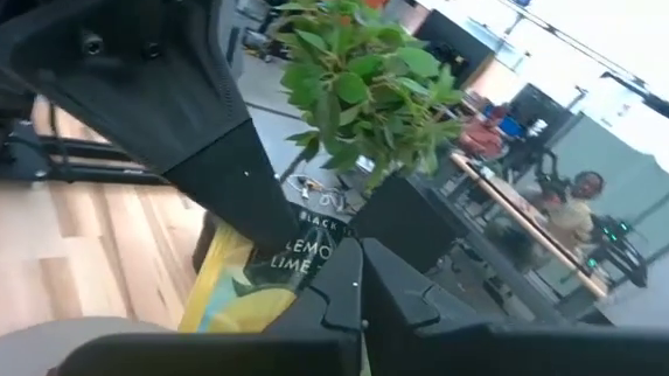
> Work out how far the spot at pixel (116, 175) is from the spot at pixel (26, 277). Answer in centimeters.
21.0 cm
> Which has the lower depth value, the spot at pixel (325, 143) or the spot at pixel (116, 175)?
The spot at pixel (325, 143)
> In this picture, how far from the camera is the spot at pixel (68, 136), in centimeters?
56.5 cm
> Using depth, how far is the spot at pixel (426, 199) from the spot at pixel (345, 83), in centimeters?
238.7 cm
